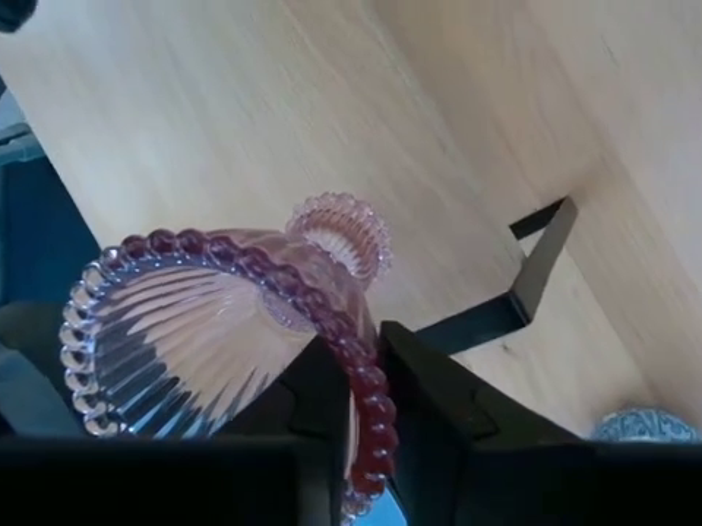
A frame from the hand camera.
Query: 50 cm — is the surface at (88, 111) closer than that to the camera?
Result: yes
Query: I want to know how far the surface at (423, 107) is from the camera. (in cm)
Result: 16.0 cm
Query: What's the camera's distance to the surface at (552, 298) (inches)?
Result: 12.0 in
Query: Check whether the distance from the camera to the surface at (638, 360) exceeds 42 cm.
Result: no
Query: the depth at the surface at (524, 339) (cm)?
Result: 31.9 cm
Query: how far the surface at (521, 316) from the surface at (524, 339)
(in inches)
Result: 7.9 in
